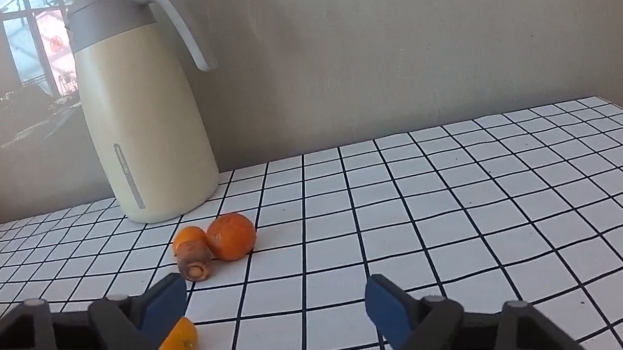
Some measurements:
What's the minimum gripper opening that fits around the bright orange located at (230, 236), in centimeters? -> approximately 4.2 centimeters
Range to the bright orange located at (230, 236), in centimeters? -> approximately 31.5 centimeters
